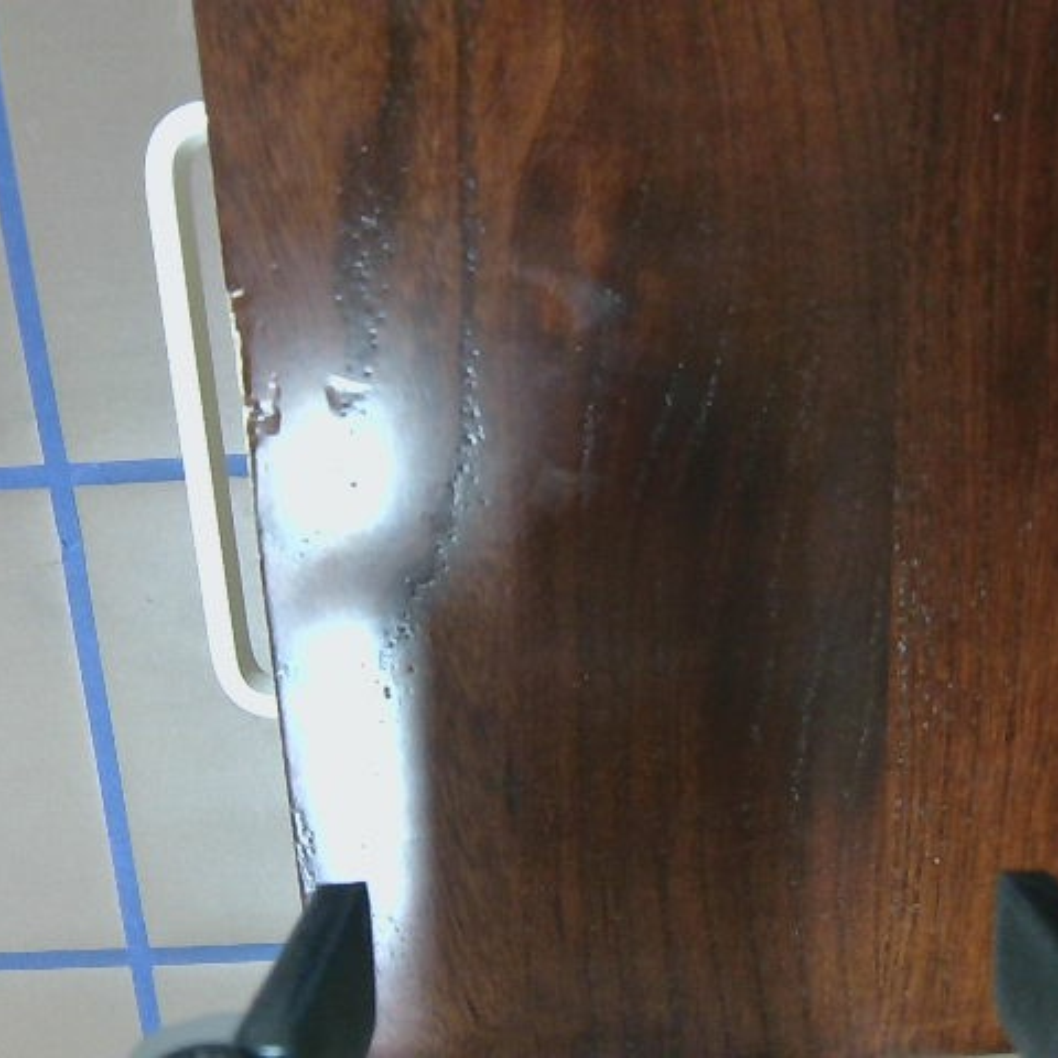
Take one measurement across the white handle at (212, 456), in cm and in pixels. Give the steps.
Real span ~ 16.3 cm
Endpoints: (171, 113), (242, 707)
Span in pixels = sqrt((242 - 171)**2 + (707 - 113)**2) = 598 px
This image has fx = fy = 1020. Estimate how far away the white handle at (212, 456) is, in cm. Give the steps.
Depth = focal length * real span / span in pixels = 1020 * 16.3 / 598 = 27.8 cm
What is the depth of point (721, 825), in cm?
25.3
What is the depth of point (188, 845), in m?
0.491
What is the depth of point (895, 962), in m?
0.262
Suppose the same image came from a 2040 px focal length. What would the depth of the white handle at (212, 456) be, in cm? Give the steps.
Depth = focal length * real span / span in pixels = 2040 * 16.3 / 598 = 55.6 cm
